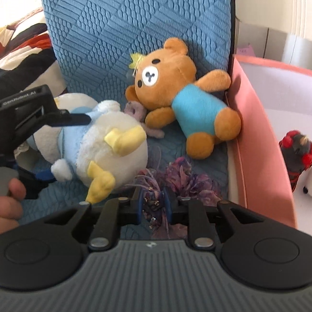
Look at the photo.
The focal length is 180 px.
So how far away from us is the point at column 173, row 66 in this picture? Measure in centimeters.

24.0

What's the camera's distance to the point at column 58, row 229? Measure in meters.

0.060

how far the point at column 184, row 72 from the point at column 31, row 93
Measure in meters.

0.205

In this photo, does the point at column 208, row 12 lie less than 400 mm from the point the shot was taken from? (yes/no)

Yes

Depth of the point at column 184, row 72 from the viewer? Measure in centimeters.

24.2

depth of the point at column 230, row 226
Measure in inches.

2.6

